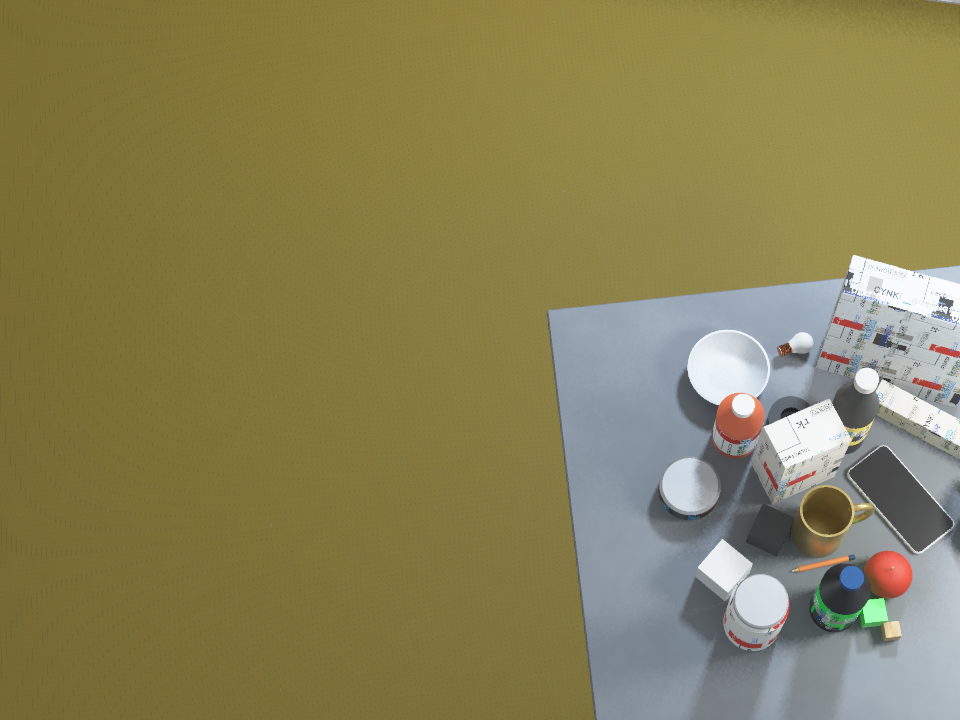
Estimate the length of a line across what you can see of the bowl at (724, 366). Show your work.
Physical size ≈ 11.5 cm
Edge pixels: (688, 373), (767, 358)
Size in pixels = √((767 − 688)² + (373 − 358)²) = 80 px
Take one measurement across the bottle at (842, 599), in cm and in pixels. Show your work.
Physical size ≈ 6.3 cm
Edge pixels: (819, 584), (860, 611)
Size in pixels = √((860 − 819)² + (611 − 584)²) = 49 px
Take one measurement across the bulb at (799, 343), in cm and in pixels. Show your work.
Physical size ≈ 5.1 cm
Edge pixels: (779, 354), (811, 338)
Size in pixels = √((811 − 779)² + (354 − 338)²) = 36 px
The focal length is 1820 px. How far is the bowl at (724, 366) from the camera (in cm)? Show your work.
Distance = focal length × physical size / size in pixels = 1820 × 11.5 / 80 = 261.6 cm
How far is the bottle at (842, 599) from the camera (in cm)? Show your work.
Distance = focal length × physical size / size in pixels = 1820 × 6.3 / 49 = 234.0 cm
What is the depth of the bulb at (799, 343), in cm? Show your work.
Distance = focal length × physical size / size in pixels = 1820 × 5.1 / 36 = 257.8 cm
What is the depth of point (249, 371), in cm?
350.6
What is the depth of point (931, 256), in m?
3.52
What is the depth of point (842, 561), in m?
2.50
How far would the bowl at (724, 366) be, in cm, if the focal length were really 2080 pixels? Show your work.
Distance = focal length × physical size / size in pixels = 2080 × 11.5 / 80 = 299.0 cm
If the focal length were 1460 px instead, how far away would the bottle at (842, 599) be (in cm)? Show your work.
Distance = focal length × physical size / size in pixels = 1460 × 6.3 / 49 = 187.7 cm
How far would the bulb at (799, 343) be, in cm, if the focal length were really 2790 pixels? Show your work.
Distance = focal length × physical size / size in pixels = 2790 × 5.1 / 36 = 395.2 cm
